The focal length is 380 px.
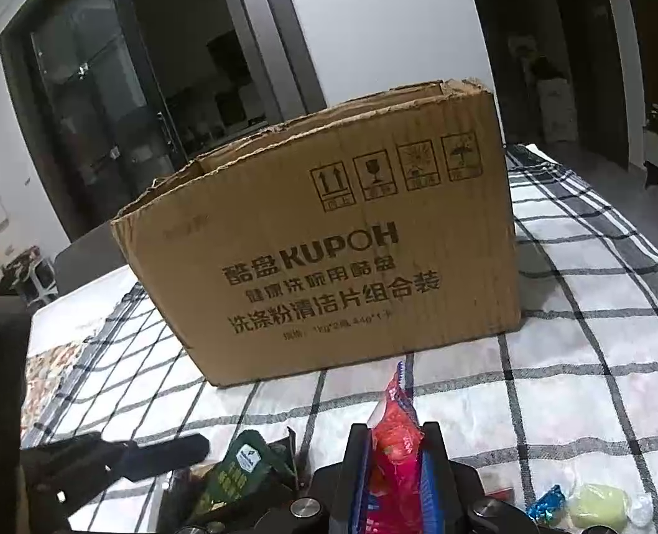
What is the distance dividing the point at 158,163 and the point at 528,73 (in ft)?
10.04

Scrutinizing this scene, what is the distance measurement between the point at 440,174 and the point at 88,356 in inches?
20.41

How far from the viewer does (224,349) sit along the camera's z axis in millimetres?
258

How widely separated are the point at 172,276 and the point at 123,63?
1762mm

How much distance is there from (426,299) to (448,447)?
85mm

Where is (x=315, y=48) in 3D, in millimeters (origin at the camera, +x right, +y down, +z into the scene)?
(-81, -785, 1218)

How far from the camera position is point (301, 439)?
0.21 metres

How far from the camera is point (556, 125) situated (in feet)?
9.23

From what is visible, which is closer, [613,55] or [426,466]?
[426,466]

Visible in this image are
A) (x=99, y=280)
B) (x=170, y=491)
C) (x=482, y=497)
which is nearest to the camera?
(x=482, y=497)

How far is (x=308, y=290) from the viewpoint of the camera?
0.731 feet

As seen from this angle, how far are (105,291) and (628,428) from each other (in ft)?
2.84

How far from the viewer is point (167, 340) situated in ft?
1.30

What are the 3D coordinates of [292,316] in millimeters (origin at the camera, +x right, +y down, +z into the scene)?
(-23, 30, 234)

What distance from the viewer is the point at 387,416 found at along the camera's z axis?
11.9cm

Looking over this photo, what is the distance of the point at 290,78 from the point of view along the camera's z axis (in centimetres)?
138.1

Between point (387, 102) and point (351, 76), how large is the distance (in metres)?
1.10

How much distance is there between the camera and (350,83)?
1.26 metres

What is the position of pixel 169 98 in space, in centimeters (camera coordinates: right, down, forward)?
(-168.7, -177.5, 346.6)

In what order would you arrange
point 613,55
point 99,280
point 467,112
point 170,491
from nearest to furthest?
point 467,112 → point 170,491 → point 99,280 → point 613,55

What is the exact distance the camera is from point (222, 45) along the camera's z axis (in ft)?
10.31

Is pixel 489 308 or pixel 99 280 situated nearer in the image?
pixel 489 308

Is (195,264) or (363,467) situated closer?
(363,467)
